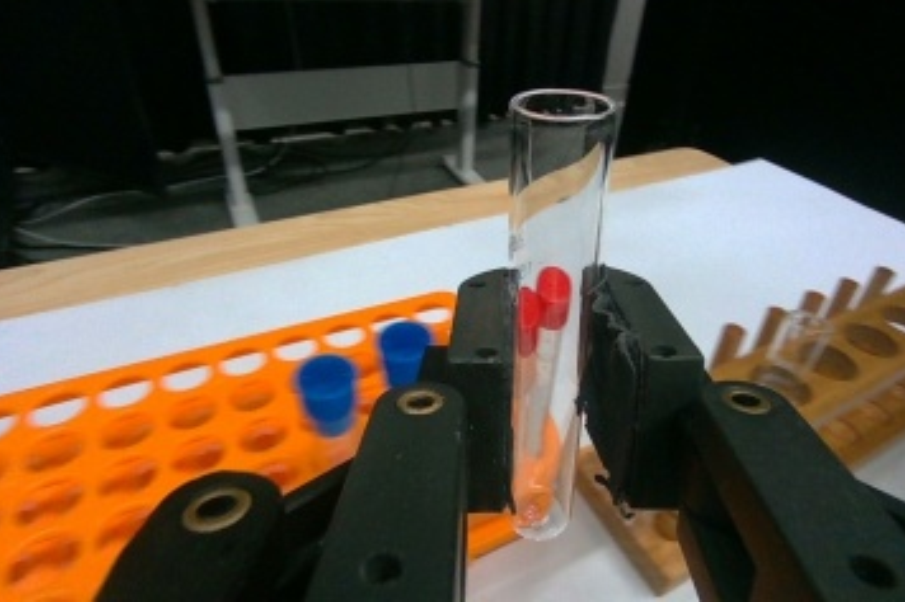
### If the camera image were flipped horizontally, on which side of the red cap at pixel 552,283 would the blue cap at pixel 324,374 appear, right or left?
Right

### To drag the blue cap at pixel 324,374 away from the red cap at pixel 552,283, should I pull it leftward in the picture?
Yes

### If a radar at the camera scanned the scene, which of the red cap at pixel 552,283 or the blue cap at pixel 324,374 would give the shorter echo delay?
The red cap

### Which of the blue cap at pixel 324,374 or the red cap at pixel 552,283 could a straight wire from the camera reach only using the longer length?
The blue cap

